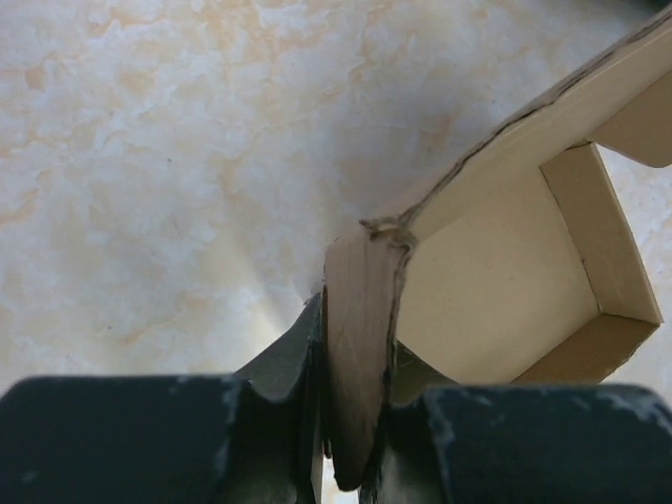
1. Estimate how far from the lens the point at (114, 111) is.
About 0.332 metres from the camera.
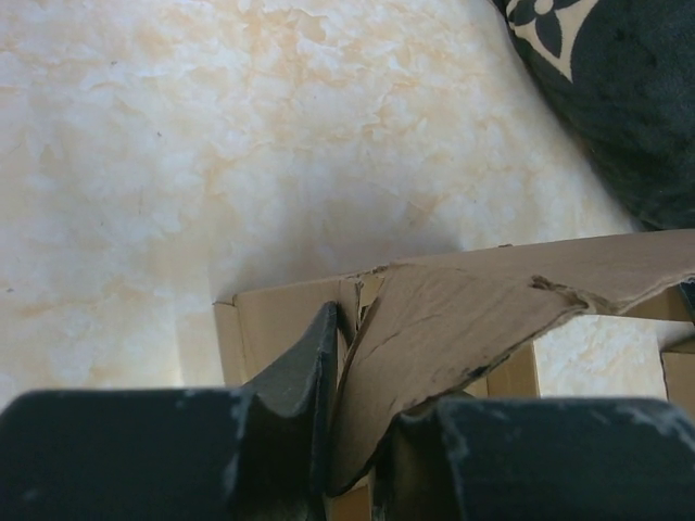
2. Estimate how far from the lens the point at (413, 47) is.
About 0.431 metres from the camera.
